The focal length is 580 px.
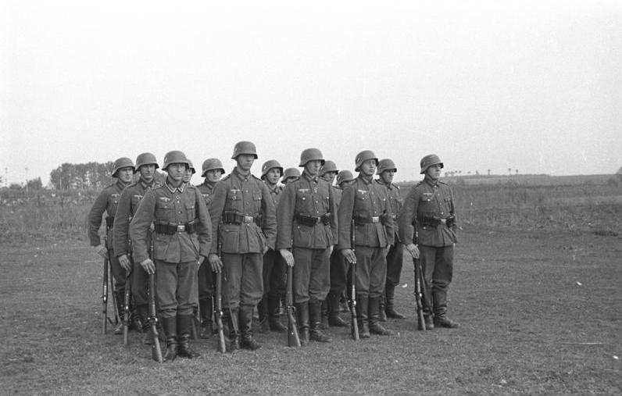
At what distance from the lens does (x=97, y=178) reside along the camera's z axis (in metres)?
51.2

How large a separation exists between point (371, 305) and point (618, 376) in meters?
3.29

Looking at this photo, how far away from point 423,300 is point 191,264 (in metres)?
3.48

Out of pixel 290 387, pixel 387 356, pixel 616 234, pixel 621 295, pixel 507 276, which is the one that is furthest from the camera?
pixel 616 234

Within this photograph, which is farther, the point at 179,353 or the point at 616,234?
the point at 616,234

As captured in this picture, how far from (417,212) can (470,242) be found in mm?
12992

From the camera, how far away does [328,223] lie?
7984mm

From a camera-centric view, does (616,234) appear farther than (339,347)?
Yes

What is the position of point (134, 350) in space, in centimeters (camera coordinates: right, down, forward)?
(-222, 191, 732)

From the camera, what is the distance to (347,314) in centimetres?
982

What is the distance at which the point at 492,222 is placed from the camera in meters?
26.4

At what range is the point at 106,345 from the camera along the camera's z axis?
25.0ft

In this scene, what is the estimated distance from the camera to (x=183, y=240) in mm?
6973

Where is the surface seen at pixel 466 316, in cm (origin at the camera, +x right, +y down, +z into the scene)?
(244, 186, 914)

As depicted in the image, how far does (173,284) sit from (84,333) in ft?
7.70

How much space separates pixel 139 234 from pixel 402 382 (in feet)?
11.3

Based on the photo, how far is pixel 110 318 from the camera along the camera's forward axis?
9398 mm

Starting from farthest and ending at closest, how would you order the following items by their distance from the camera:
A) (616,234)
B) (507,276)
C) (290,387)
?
(616,234) → (507,276) → (290,387)

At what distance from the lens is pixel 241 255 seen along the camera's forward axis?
7.41 m

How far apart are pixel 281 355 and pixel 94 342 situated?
2.68 meters

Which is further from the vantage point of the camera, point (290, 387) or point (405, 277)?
point (405, 277)

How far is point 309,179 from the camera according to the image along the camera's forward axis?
26.1 feet

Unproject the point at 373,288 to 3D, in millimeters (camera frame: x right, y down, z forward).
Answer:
(877, 1280, 8242)
